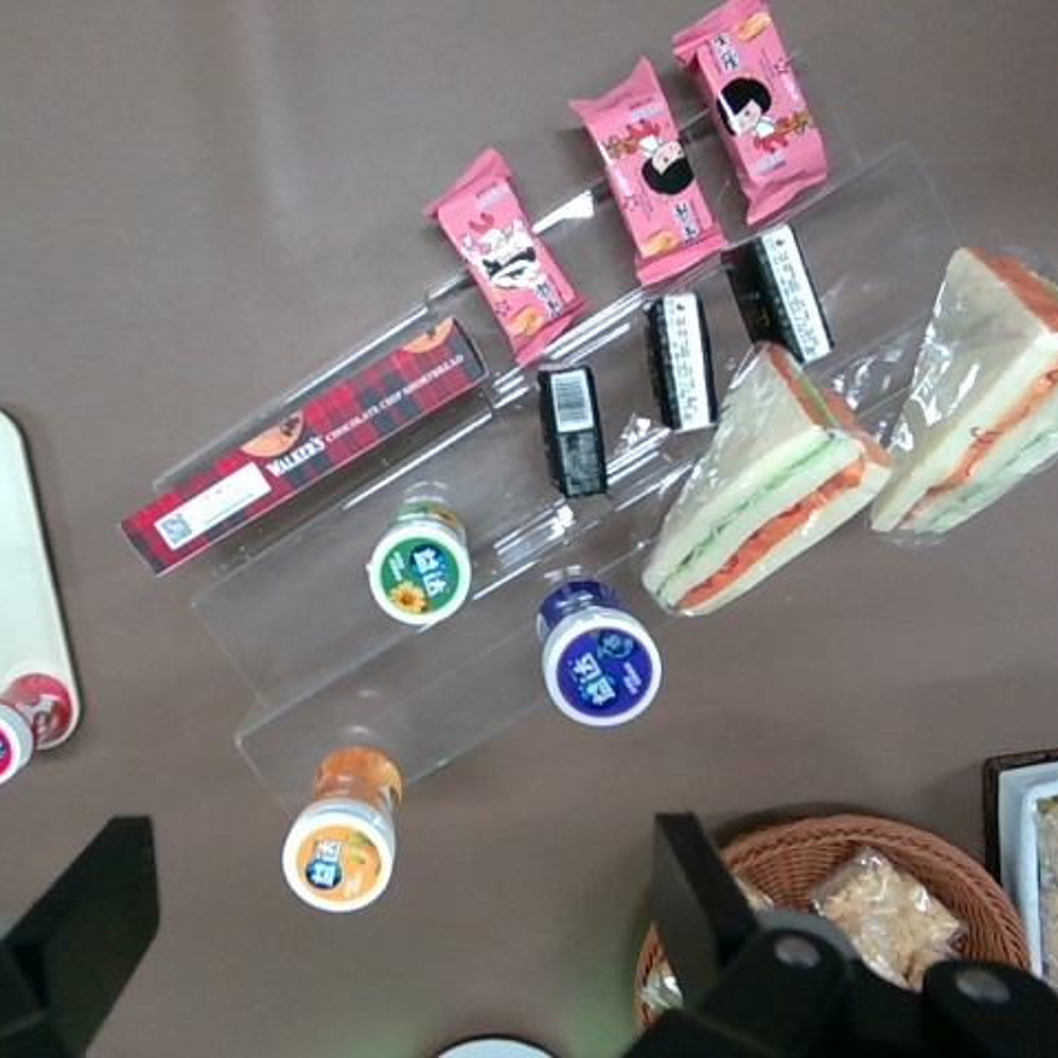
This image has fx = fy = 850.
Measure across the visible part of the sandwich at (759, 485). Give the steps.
Physical span: about 14.0 cm
Endpoints: (658, 601), (838, 395)
Apparent span = sqrt((838 - 658)^2 + (601 - 395)^2) = 274 px
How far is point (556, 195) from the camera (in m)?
0.579
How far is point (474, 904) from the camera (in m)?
0.679
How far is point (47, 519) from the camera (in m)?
0.626
